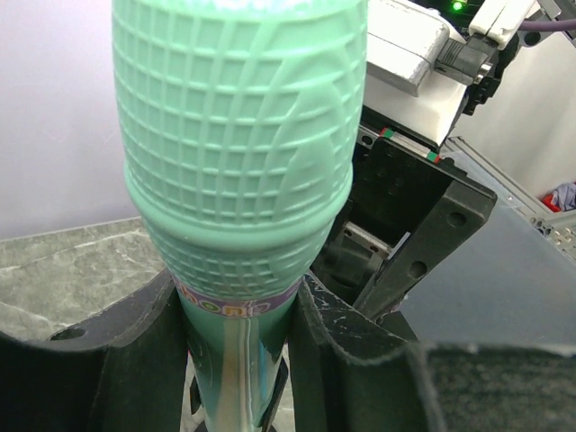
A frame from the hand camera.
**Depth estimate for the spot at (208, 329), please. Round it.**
Somewhere near 0.10 metres.

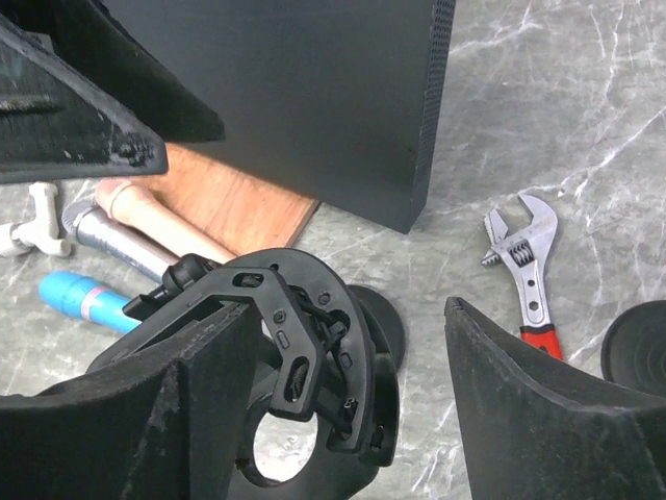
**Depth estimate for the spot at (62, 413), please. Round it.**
Somewhere near 0.06 metres.

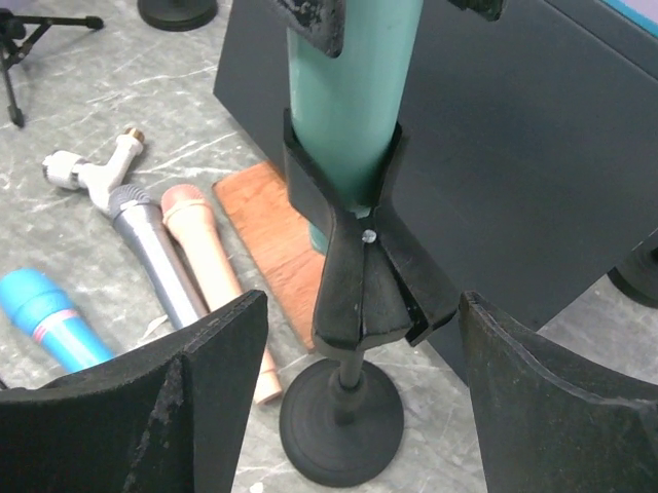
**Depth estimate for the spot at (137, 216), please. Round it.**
Somewhere near 0.45 metres.

